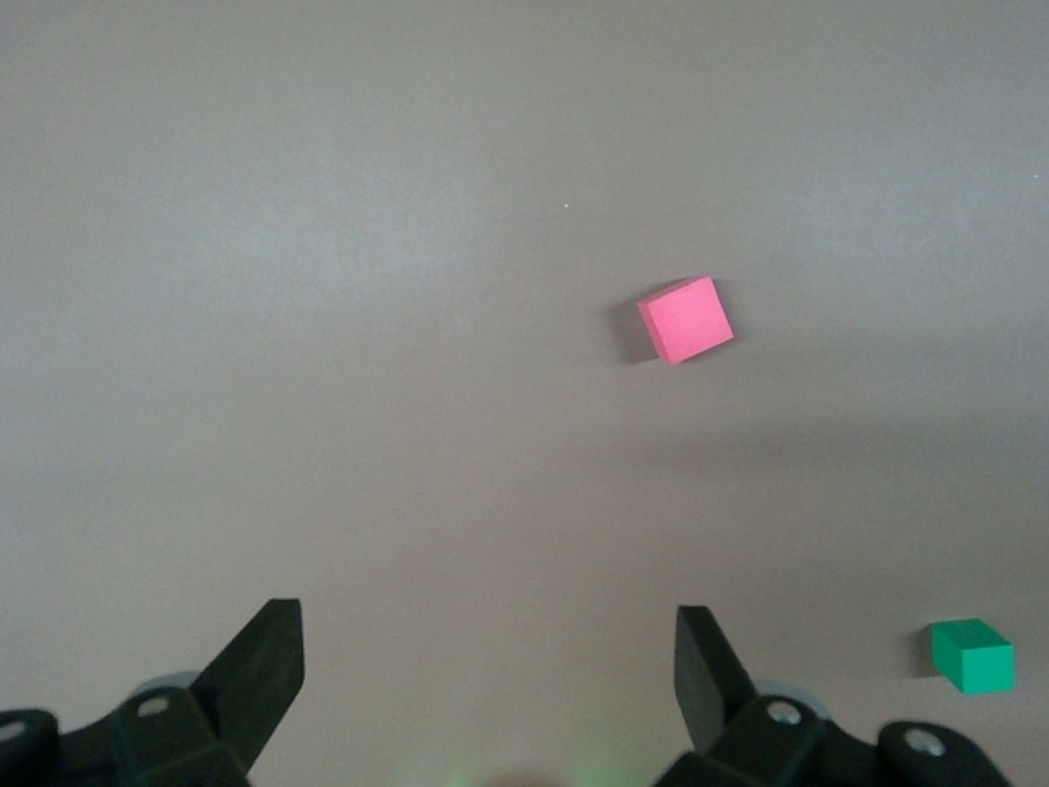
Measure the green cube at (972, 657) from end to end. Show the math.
Physical span ≈ 7.3 cm
Opposite edges: (970, 618), (974, 694)
Span in pixels = √((974 − 970)² + (694 − 618)²) = 76 px
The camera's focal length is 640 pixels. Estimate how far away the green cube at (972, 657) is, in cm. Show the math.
Distance from the camera = focal length × physical span ÷ span in pixels = 640 × 7.3 ÷ 76 = 61.5 cm
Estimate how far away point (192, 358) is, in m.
0.632
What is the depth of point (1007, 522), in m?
0.642
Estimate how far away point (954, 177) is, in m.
0.583
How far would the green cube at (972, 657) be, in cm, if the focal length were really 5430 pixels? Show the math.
Distance from the camera = focal length × physical span ÷ span in pixels = 5430 × 7.3 ÷ 76 = 521.6 cm
